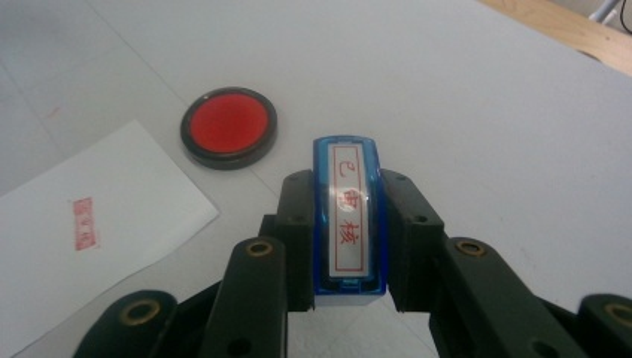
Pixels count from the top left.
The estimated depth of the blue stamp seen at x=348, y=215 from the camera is 8.4 cm.
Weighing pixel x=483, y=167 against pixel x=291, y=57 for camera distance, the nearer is pixel x=483, y=167.
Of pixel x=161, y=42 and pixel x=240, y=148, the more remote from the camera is pixel x=161, y=42.
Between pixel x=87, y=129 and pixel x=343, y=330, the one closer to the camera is pixel x=343, y=330.
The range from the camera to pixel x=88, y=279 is 18.7 cm.
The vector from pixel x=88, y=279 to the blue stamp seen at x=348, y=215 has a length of 18.2 cm.
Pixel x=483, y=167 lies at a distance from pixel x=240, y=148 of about 17.2 cm.
